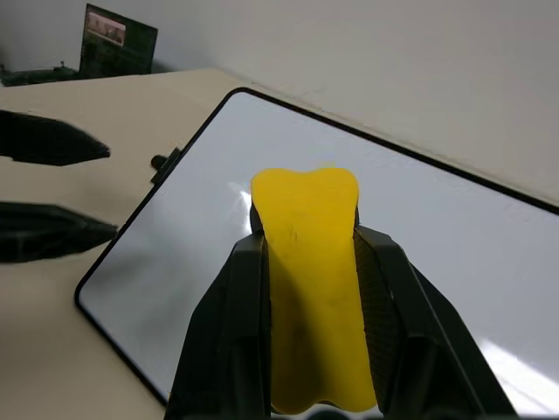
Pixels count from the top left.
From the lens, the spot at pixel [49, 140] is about 19.4 cm away.
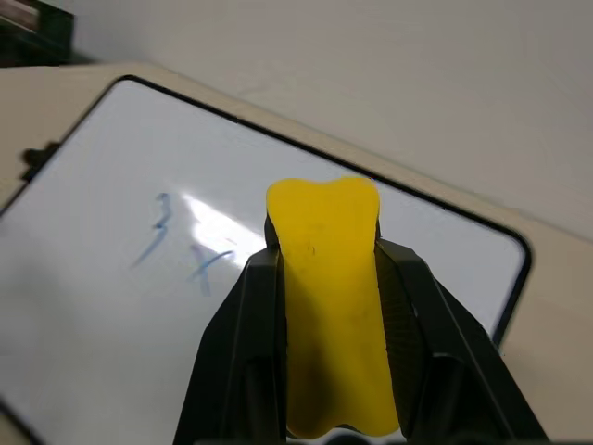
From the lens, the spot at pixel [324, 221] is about 10.0 cm away.
